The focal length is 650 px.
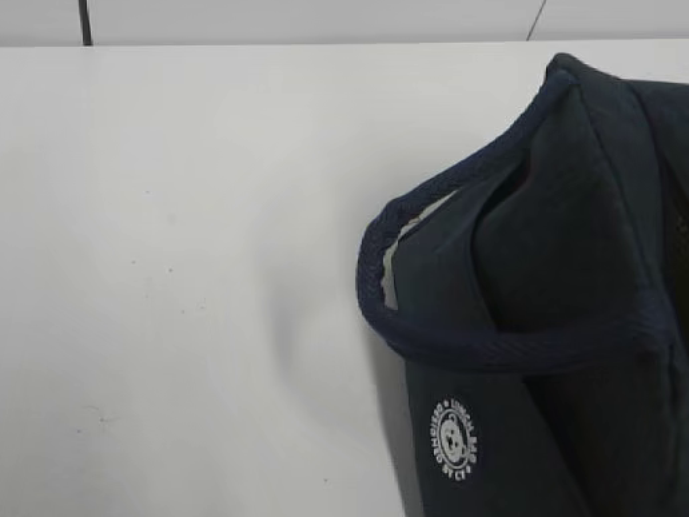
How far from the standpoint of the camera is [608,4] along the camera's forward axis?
1.856 ft

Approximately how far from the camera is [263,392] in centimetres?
34.0

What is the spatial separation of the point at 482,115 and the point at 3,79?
31.2 cm

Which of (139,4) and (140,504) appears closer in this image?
(140,504)

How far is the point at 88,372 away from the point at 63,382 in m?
0.01

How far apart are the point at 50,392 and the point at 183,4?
27.6cm

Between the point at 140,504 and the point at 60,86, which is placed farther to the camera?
the point at 60,86

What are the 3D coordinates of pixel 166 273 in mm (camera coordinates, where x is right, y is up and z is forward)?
(-97, -8, 365)

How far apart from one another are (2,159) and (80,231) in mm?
68

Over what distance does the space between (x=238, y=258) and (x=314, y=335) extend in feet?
0.21

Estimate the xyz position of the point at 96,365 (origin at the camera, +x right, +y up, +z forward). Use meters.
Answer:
(-0.123, -0.053, 0.335)

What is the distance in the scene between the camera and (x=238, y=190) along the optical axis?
40.1 centimetres

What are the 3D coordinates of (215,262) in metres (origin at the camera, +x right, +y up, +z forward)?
(-0.072, -0.002, 0.374)

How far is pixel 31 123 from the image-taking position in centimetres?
40.3

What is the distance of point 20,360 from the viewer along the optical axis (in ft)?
1.08

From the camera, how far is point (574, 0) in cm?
55.3

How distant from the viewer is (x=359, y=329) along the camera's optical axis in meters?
0.36

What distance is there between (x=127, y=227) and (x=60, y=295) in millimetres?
51

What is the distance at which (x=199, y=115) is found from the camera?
0.43 metres

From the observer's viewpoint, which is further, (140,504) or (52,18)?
(52,18)

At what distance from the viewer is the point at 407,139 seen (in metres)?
0.45
